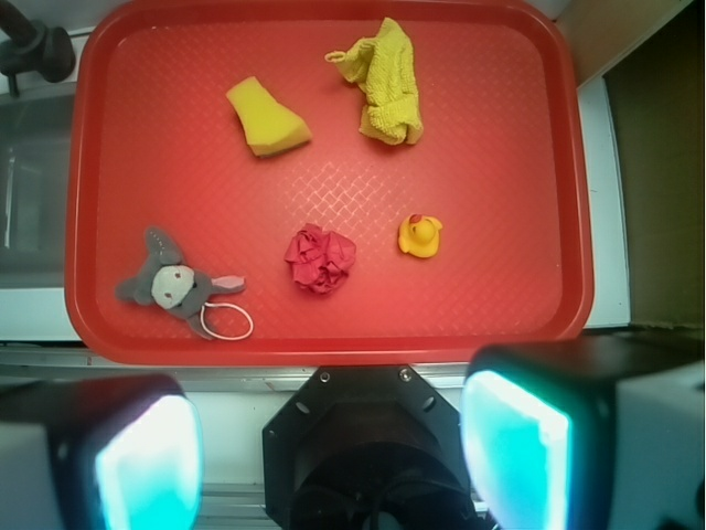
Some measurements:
- Work out how far the tray seen at (496, 167) is from the camera's viewpoint. (Unit: m) Tell me briefly.
- Maybe 0.297 m.
- Depth to the spot at pixel (703, 247), please. (Unit: m) Tell me briefly.
- 0.228 m or so.
- Where along the depth axis is the cloth seen at (389, 82), counting from the camera? (Unit: m) Answer in a sentence.
- I'd estimate 0.254 m.
- Estimate the distance between the camera and the spot at pixel (222, 50). (Unit: m) Answer in a sentence.
- I'd say 0.298 m.
- Camera-to-spot at pixel (225, 234) range? (Unit: m) Tell me briefly.
- Maybe 0.291 m.
